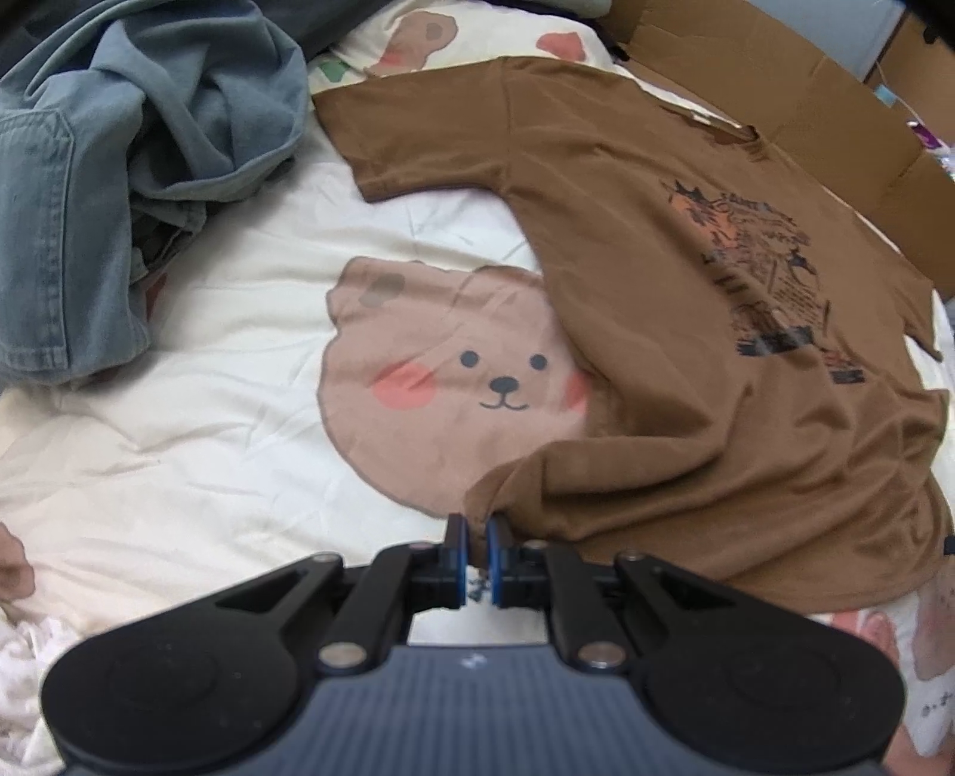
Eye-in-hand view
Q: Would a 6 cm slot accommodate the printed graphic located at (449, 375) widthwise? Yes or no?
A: No.
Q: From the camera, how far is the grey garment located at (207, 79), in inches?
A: Close to 8.6 in.
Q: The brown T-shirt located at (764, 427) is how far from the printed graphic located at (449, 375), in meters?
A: Best guess: 0.201 m.
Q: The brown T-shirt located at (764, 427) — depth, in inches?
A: Looks like 9.4 in.
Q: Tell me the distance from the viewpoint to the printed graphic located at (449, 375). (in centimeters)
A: It's 23.8 cm away.
